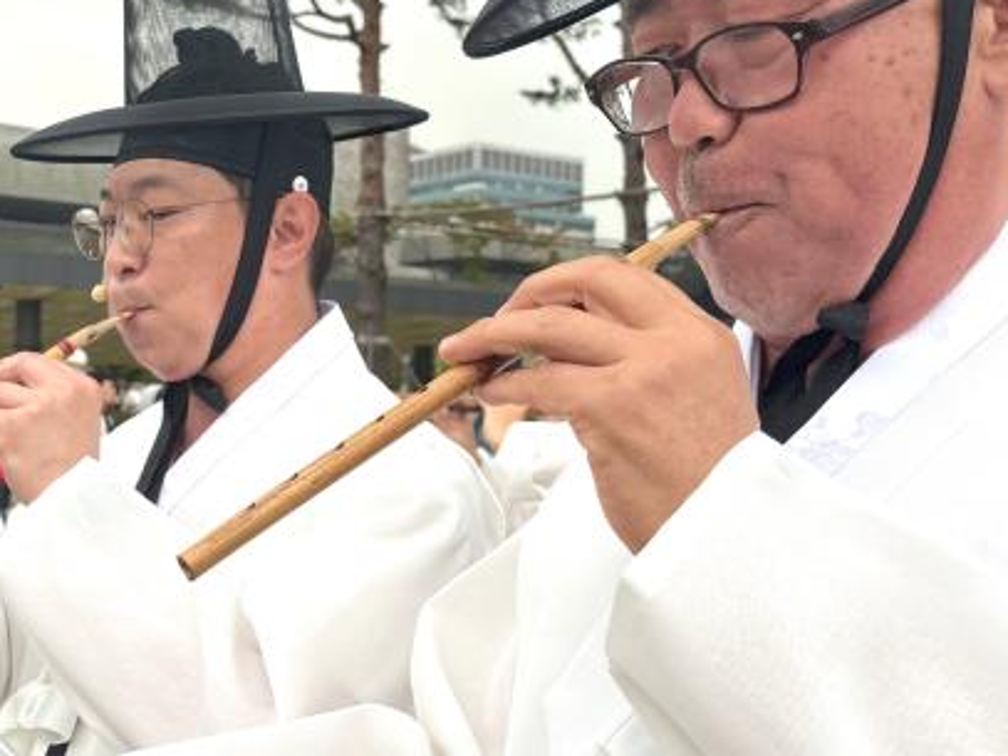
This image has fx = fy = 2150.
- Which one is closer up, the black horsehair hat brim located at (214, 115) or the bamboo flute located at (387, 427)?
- The bamboo flute.
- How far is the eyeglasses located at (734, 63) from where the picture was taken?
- About 35.3 in.
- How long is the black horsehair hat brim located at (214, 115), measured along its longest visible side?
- About 10.1 in.
